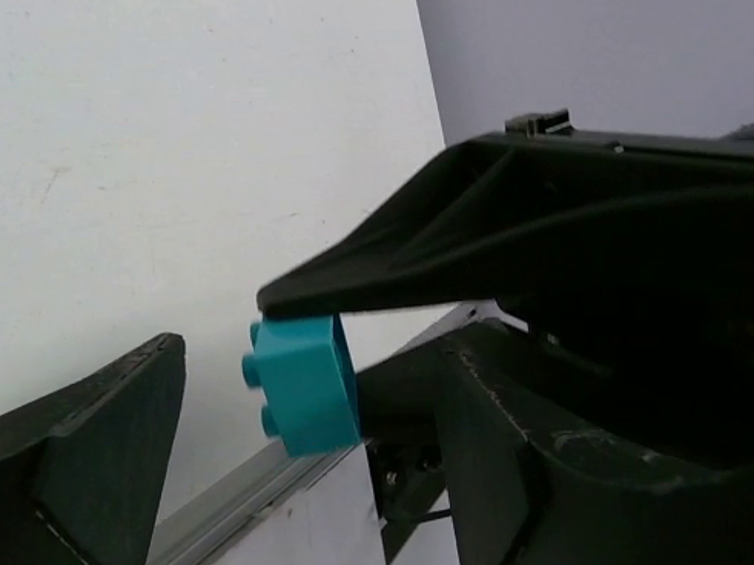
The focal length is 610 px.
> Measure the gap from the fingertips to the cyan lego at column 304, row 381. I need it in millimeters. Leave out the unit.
12
